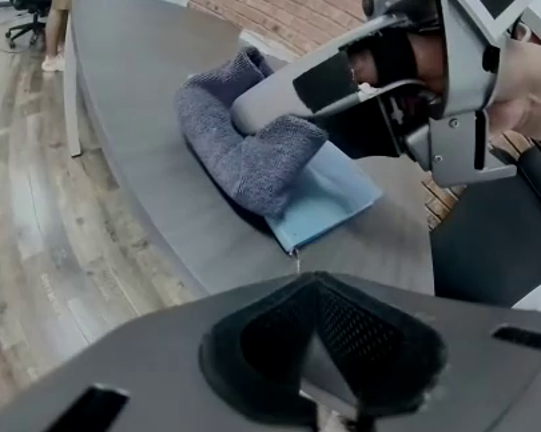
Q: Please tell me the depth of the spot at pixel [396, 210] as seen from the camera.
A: around 0.235 meters
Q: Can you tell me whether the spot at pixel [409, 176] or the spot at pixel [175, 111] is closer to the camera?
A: the spot at pixel [175, 111]
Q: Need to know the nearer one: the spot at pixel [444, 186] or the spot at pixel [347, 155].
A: the spot at pixel [444, 186]
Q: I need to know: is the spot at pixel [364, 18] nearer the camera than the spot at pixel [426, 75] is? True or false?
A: false
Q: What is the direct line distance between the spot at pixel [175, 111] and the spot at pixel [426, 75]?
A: around 0.196 meters
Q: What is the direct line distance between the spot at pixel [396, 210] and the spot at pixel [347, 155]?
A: around 0.141 meters
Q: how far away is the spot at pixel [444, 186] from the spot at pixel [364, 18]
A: around 0.845 meters
